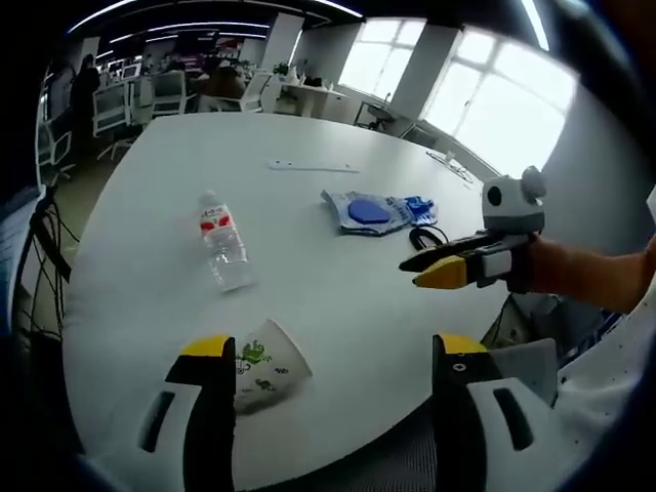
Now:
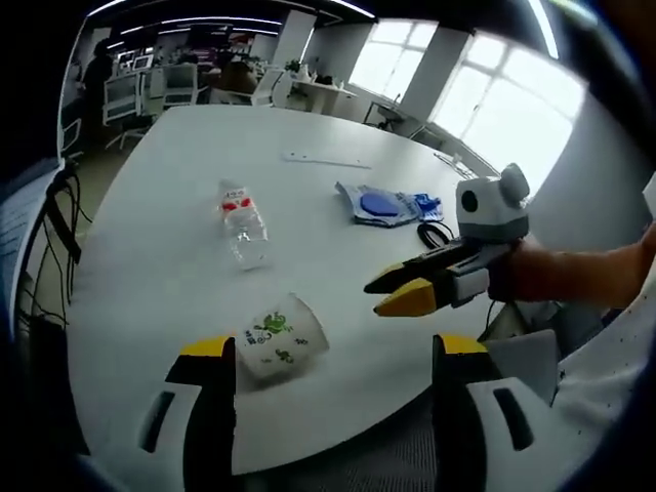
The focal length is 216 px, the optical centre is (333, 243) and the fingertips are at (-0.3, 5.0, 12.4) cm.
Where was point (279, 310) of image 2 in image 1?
[258, 338]
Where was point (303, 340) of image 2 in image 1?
[284, 369]
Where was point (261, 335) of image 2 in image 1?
[240, 366]
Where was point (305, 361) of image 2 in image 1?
[289, 388]
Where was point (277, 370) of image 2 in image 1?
[259, 399]
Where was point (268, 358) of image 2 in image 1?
[248, 388]
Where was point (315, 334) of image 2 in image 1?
[295, 362]
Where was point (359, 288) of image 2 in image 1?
[346, 302]
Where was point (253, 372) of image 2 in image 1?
[236, 401]
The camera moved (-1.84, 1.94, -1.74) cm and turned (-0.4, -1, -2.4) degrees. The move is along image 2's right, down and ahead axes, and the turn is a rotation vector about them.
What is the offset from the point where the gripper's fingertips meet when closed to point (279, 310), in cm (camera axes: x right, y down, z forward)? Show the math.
Match in image 1: (258, 338)
Lens distortion: too large to triangulate
Estimated depth: about 19.8 cm
Right of the camera: about -5.3 cm
Down from the camera: about 6.5 cm
From the fingertips = (right, down, depth) - fingertips = (-5.3, 6.5, 19.8) - (-0.3, 5.0, 12.4) = (-5.0, 1.5, 7.4) cm
Would closing now pinch that exact spot? no
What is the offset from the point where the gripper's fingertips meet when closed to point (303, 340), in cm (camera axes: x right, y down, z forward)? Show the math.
Match in image 1: (284, 369)
Lens distortion: too large to triangulate
Estimated depth: about 18.5 cm
Right of the camera: about -2.8 cm
Down from the camera: about 9.0 cm
From the fingertips = (right, down, depth) - fingertips = (-2.8, 9.0, 18.5) - (-0.3, 5.0, 12.4) = (-2.5, 4.0, 6.1) cm
Would closing now pinch that exact spot? no
